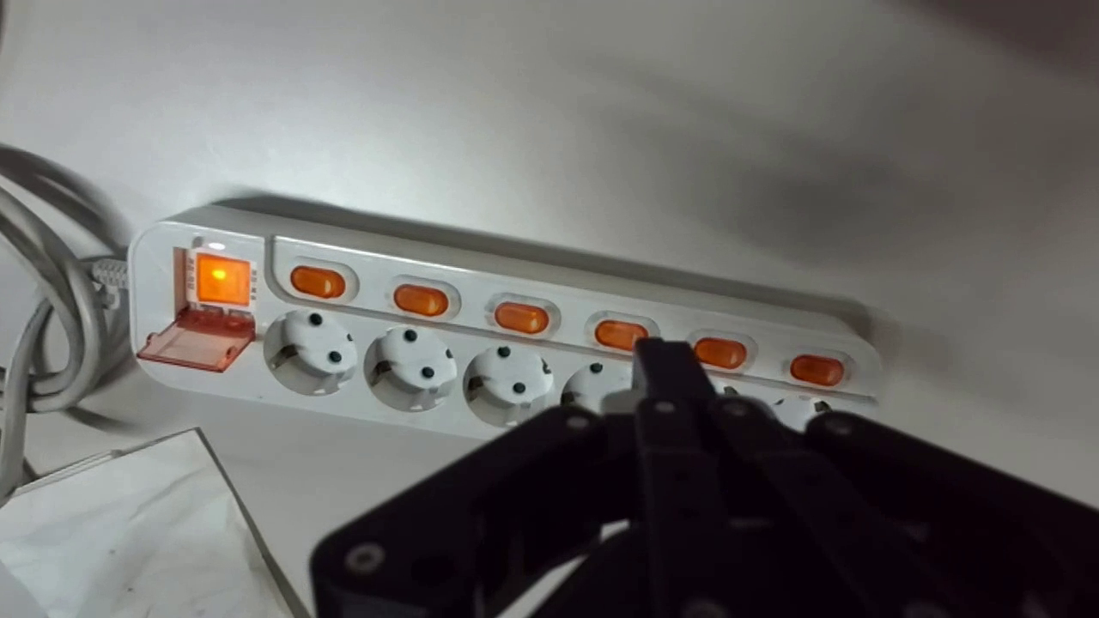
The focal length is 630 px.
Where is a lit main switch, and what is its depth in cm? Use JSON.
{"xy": [222, 280], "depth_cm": 25.9}
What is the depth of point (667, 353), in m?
0.159
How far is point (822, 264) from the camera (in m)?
0.290
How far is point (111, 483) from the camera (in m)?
0.327
